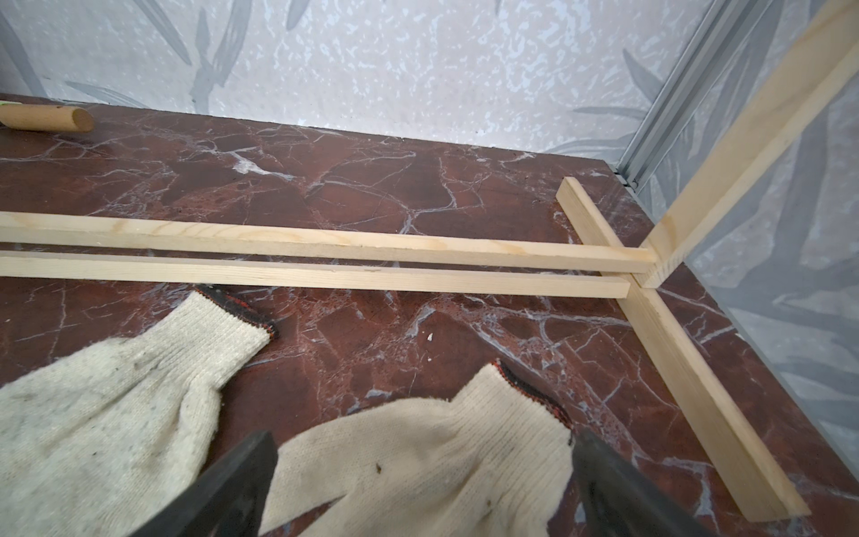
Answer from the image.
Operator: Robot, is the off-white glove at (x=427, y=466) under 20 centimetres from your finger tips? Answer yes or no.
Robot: Yes.
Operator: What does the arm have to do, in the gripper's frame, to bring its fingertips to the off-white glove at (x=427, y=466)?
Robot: Right by 0.3 centimetres, down by 5.7 centimetres, forward by 2.9 centimetres.
